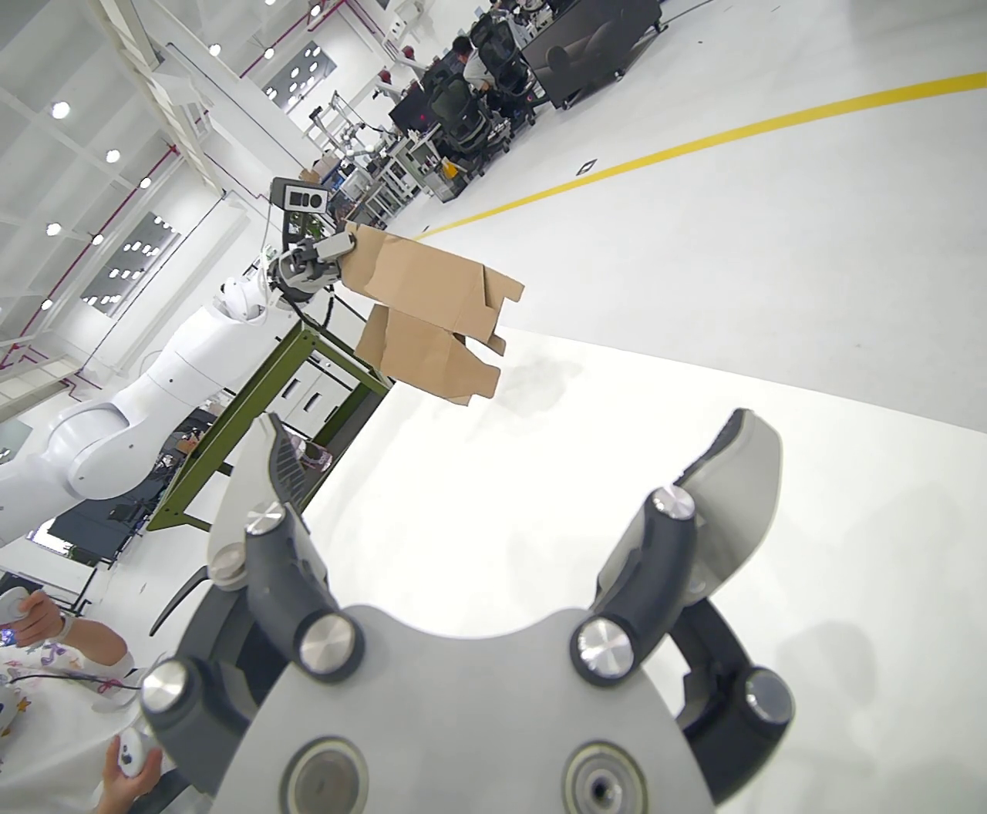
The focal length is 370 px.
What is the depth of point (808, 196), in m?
1.008
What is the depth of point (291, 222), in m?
0.475
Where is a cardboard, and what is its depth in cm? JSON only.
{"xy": [436, 297], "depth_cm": 40.5}
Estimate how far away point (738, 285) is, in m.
1.013
